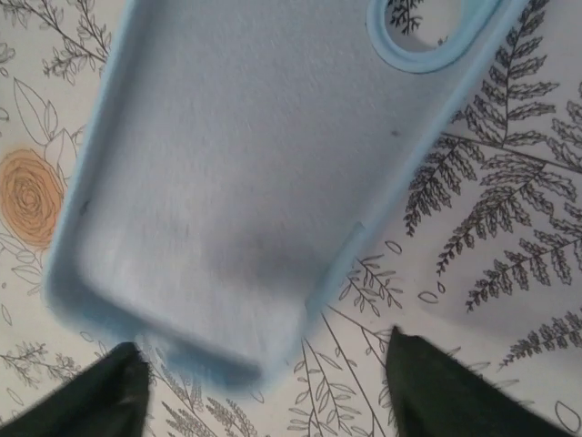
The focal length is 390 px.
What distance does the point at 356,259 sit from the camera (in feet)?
0.369

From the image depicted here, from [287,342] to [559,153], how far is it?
0.089 m

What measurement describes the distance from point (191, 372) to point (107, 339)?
3.8 cm

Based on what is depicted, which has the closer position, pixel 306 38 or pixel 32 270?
pixel 306 38

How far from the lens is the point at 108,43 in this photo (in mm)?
120

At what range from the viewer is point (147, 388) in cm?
9.4

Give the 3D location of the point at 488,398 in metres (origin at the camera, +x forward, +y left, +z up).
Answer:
(0.064, -0.032, -0.029)

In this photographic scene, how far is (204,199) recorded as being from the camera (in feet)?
0.403

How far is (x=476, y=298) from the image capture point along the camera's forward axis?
0.344ft

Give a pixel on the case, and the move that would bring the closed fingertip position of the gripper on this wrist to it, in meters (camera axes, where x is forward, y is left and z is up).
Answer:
(243, 173), offset (0.022, 0.010, 0.048)

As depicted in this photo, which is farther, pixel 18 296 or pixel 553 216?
pixel 18 296

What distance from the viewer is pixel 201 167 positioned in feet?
0.394

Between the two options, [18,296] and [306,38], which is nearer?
[306,38]

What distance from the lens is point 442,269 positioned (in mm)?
106

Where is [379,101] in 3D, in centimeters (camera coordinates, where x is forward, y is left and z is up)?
(10.1, -2.2, 3.0)

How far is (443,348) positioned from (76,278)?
13.3 centimetres

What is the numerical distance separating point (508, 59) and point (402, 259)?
5.3cm

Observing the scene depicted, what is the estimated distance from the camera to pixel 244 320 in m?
0.129
